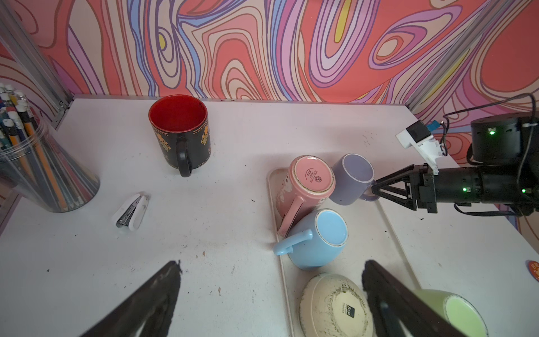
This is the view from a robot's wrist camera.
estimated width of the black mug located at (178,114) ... 97 mm.
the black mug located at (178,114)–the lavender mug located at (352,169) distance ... 399 mm.
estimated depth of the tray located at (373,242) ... 407 mm.
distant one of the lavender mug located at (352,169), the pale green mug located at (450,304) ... The lavender mug.
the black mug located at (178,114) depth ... 414 mm.
